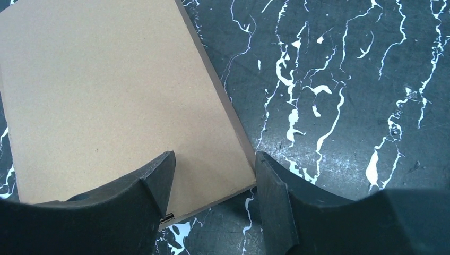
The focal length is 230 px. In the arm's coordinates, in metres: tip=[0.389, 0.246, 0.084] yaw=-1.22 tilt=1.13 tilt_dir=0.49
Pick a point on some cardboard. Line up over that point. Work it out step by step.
Cardboard: pixel (114, 98)
Where the gripper would land: (216, 158)
Offset right in the picture: about -0.080 m
Offset up in the picture: about 0.049 m
Picture right, in the arm's axes = (cos(yaw), sin(yaw)) = (cos(-1.22), sin(-1.22)) = (0.344, -0.939)
Picture up, in the arm's axes = (-sin(yaw), cos(yaw)) = (0.939, 0.344)
Move = offset right * picture right + offset up * picture up = -0.080 * (0.344, -0.939) + 0.049 * (0.939, 0.344) = (0.018, 0.092) m
Goal = tip + move = (0.389, 0.246) + (0.018, 0.092) = (0.407, 0.338) m
Length of the move = sqrt(0.018^2 + 0.092^2) = 0.094 m
Already lined up (within 0.02 m)? 0.094 >= 0.02, so no
